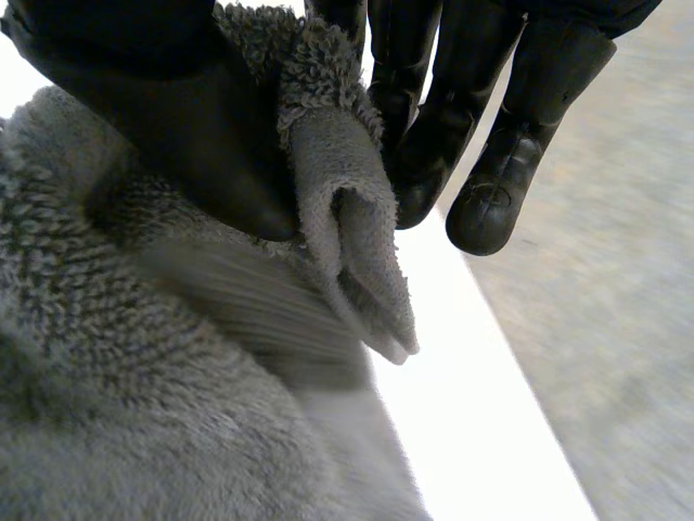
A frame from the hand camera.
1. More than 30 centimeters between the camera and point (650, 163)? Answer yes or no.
yes
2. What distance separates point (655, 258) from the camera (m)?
Approximately 0.529 meters.
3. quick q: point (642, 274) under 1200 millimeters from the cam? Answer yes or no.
yes
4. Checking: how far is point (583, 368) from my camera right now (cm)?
The depth is 54.5 centimeters.
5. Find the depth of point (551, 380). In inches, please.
It's about 22.2 inches away.
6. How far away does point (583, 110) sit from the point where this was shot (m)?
Around 0.636 meters.
